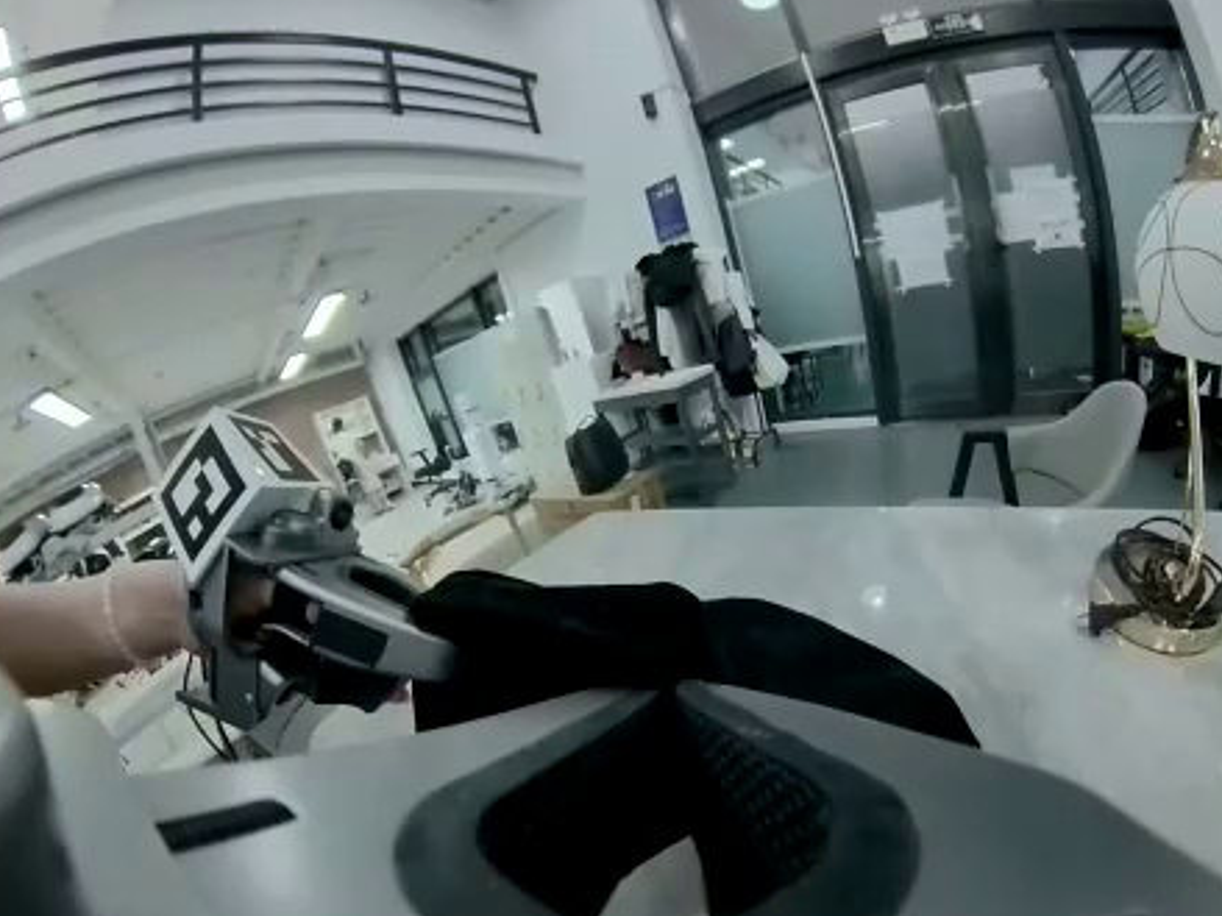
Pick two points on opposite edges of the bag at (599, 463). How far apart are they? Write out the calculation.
Real size ≈ 38.7 cm
Opposite edges: (579, 423), (610, 485)
Size in the image = √((610 - 579)² + (485 - 423)²) = 69 px
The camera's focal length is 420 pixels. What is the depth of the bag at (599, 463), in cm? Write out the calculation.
Distance from the camera = focal length · real size / size in the image = 420 · 38.7 / 69 = 235.6 cm
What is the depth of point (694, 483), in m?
2.790
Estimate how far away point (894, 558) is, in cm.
46.4
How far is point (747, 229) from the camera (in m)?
2.892
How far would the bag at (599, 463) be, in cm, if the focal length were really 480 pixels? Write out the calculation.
Distance from the camera = focal length · real size / size in the image = 480 · 38.7 / 69 = 269.2 cm
